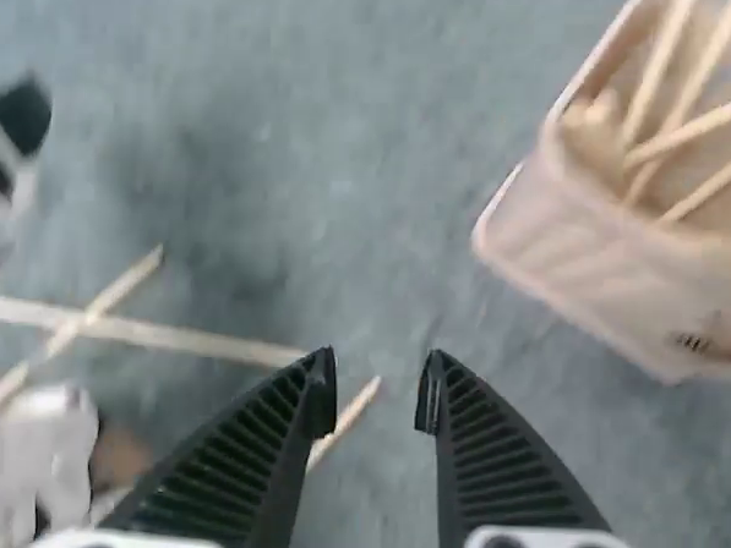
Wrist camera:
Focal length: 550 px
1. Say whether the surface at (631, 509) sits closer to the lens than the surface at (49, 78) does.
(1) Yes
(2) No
(1)
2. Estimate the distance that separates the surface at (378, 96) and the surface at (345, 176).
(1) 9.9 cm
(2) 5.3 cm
(2)
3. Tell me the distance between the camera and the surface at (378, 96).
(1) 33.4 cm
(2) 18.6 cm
(1)
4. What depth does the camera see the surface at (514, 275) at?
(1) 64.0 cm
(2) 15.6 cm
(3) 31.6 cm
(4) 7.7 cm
(3)
